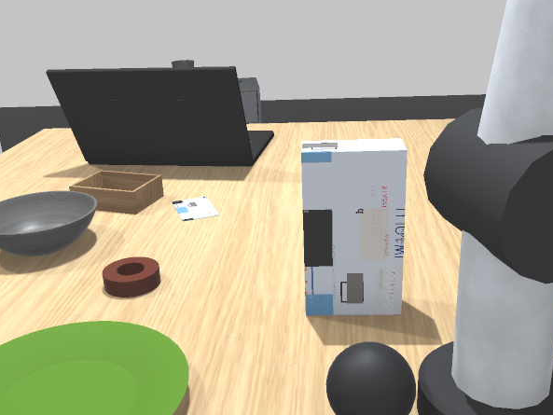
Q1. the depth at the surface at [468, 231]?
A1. 41.2 cm.

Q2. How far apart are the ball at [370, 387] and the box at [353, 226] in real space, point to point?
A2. Approximately 19.0 cm.

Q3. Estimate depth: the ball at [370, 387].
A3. 43.5 cm.

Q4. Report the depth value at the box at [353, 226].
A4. About 59.1 cm from the camera.

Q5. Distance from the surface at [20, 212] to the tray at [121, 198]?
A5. Close to 14.0 cm.

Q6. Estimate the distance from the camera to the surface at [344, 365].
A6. Around 45.1 cm.

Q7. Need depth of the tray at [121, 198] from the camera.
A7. That's 91.4 cm.

